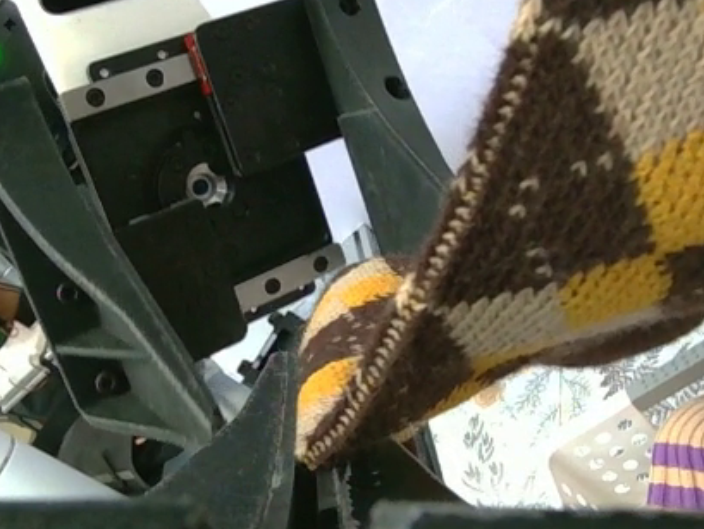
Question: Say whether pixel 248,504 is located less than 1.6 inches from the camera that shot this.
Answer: no

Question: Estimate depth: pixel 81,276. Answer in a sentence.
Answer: From where the picture was taken, pixel 81,276 is about 7.3 inches away.

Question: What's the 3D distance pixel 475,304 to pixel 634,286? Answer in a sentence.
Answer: Pixel 634,286 lies at a distance from pixel 475,304 of about 0.6 inches.

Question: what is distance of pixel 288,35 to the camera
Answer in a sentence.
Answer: The scene depth at pixel 288,35 is 9.7 inches.

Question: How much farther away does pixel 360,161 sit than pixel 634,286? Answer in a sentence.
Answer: Relative to pixel 634,286, pixel 360,161 is further back by 6.9 inches.

